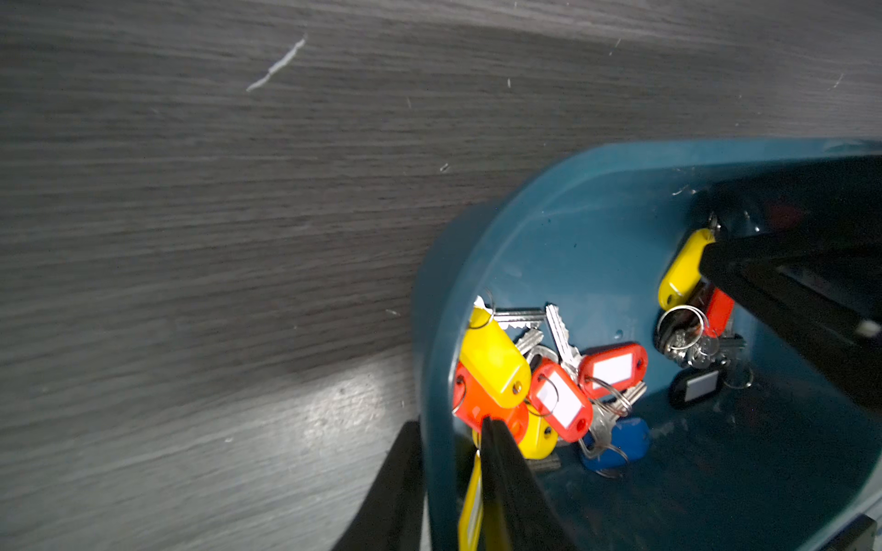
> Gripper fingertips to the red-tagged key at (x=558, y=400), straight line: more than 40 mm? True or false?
True
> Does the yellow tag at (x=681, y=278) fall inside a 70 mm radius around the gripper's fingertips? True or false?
False
